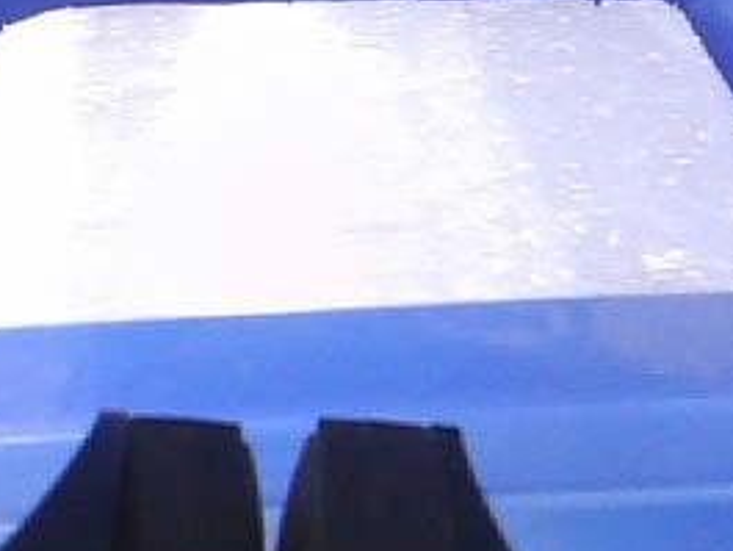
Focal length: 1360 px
**Question:** Tell me the distance between the surface at (560, 458) and the blue crate at (294, 413).
**Answer:** 33mm

**Question:** How far back from the lens is the surface at (277, 29)?
**Answer:** 490mm

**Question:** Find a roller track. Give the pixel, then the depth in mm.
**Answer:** no roller track in view

**Question:** Depth to the white foam slab at (349, 150), please.
**Answer:** 409mm

